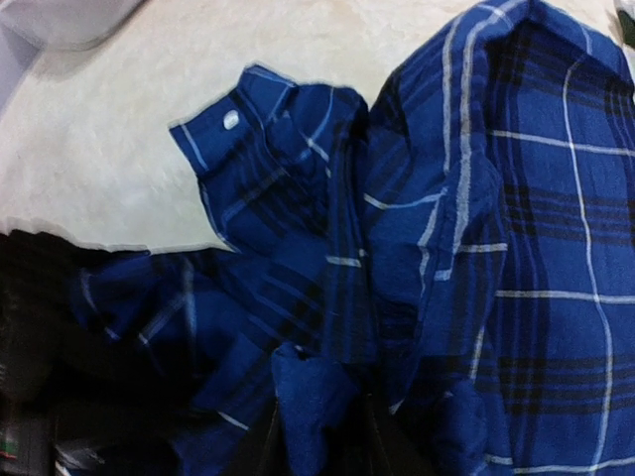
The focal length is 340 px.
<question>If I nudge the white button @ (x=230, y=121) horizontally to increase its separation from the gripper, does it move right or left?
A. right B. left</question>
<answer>B.</answer>
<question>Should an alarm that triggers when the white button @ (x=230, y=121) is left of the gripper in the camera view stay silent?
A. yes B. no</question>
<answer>B.</answer>
